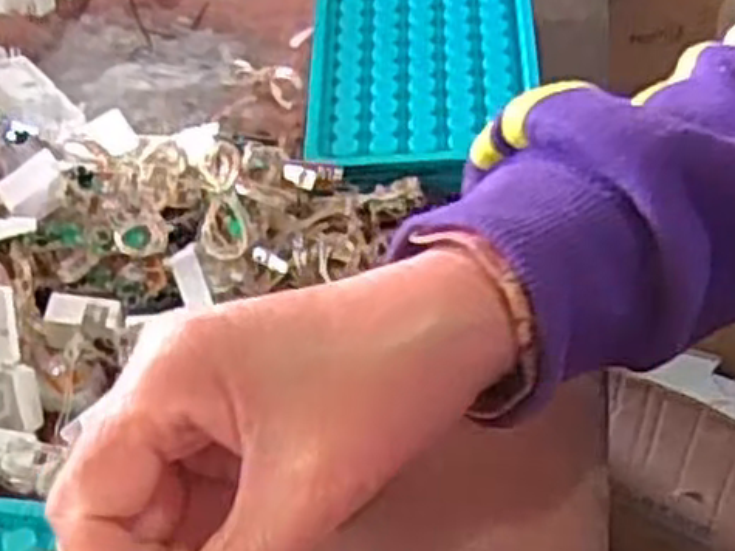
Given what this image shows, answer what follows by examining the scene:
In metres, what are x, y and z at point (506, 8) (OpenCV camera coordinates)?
(0.062, -0.118, 0.491)

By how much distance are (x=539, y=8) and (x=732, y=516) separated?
58.1cm

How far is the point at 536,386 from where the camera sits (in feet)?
0.910

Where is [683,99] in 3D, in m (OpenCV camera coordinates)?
(0.090, -0.049, 0.310)

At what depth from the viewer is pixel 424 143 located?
439mm

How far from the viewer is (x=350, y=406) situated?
0.804ft

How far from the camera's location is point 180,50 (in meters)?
0.513

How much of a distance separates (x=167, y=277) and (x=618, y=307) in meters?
0.171

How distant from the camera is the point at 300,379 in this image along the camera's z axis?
24.4 cm

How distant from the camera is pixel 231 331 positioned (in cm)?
24.4

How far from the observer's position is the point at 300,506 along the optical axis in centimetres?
23.8

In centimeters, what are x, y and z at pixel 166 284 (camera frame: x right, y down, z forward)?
(-7.2, 0.4, 38.5)

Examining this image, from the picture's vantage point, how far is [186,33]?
0.523 m

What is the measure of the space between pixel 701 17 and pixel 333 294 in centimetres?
134.6

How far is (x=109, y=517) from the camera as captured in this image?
9.18 inches

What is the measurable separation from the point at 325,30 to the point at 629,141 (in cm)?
23.6

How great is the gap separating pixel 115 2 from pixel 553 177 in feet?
1.006
